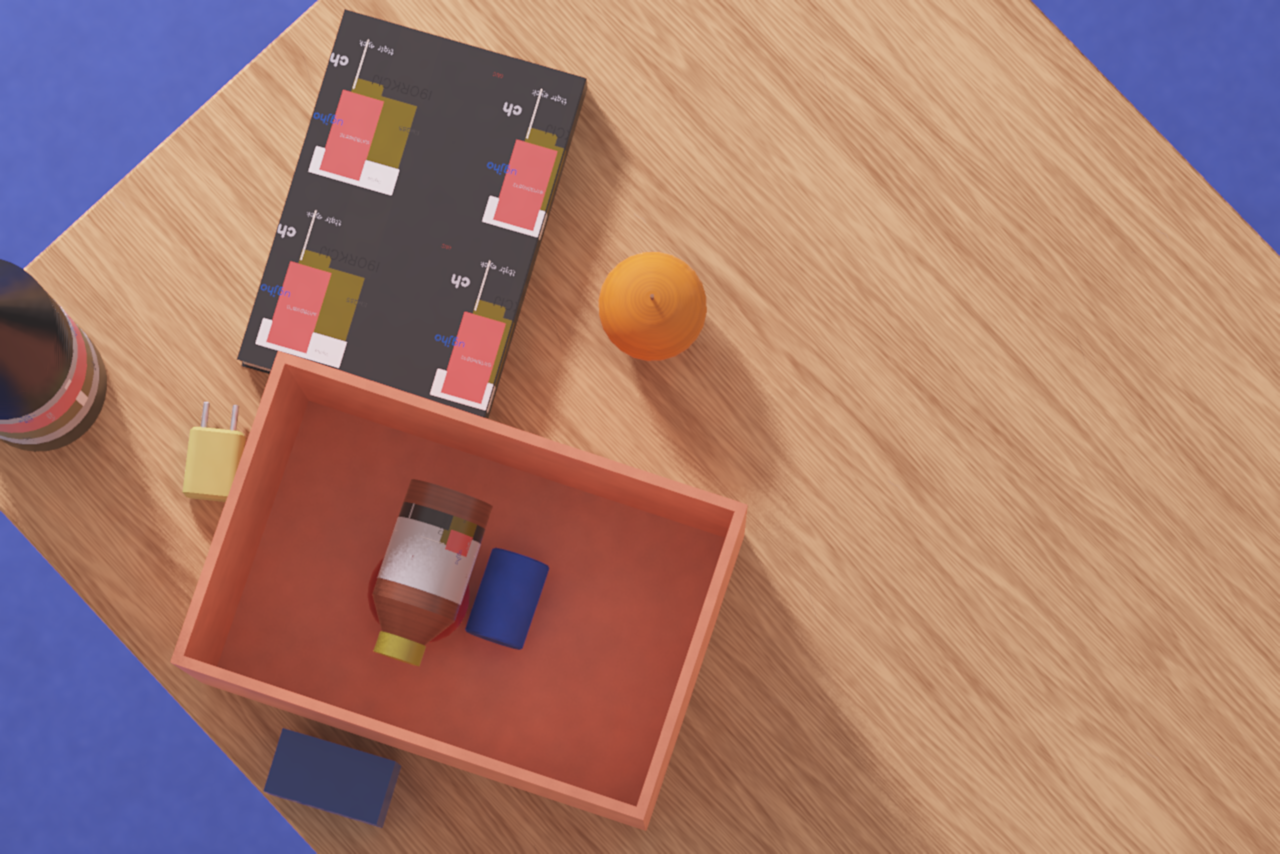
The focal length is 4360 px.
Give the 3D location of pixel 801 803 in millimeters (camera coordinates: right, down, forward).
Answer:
(103, 240, 2777)

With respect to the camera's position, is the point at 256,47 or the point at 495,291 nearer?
the point at 495,291

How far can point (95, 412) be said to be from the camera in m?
2.80

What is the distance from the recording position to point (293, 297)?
2.79m

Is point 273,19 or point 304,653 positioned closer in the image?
point 304,653

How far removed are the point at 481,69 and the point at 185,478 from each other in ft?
1.07

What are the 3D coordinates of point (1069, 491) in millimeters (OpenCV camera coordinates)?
(276, 41, 2801)

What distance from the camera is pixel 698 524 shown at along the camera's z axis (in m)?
2.77

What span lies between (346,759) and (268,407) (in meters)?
0.24

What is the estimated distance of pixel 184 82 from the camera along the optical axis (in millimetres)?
3659

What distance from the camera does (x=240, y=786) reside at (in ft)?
11.75

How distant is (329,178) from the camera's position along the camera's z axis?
9.199 feet

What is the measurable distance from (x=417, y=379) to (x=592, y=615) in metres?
0.19

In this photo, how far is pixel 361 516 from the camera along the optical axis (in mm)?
2802

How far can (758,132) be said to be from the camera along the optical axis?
2.83 meters

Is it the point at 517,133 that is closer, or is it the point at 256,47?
the point at 517,133

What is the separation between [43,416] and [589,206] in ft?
1.27
